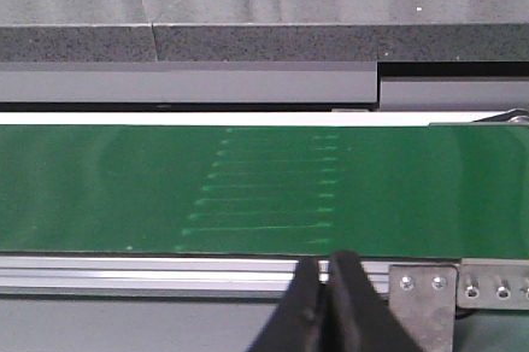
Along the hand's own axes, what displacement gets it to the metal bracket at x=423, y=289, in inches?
right 1.9 inches, then down 4.1 inches, then forward 6.1 inches
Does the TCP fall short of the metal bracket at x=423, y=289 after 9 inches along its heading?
no
